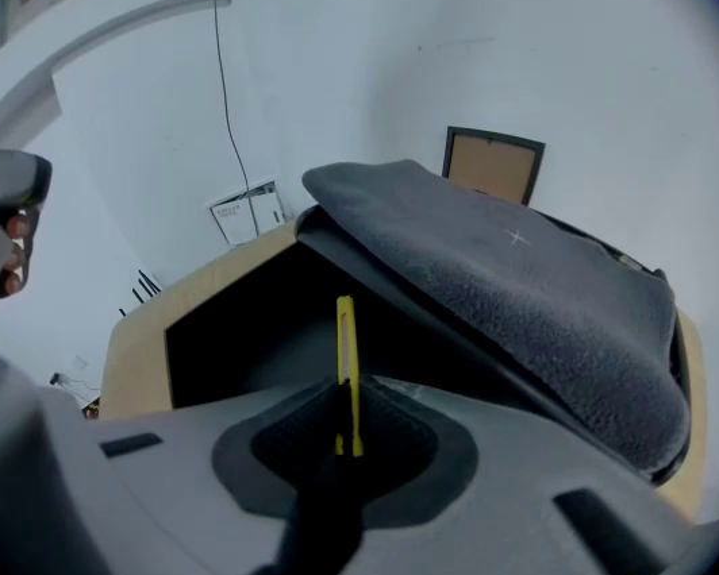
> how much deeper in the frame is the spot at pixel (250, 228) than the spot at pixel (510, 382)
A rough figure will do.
0.68 m
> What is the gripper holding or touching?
A slim yellow object
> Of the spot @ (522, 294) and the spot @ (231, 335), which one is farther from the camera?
the spot @ (231, 335)
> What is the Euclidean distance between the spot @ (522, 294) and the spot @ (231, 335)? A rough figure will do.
0.18 m
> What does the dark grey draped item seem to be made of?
It seems to be made of soft, fuzzy fabric, like a towel.
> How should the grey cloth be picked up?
Pinch a fold or loose edge of the cloth and lift it slowly so it doesn't drag other things along.
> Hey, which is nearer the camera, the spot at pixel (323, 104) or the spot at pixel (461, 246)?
the spot at pixel (461, 246)
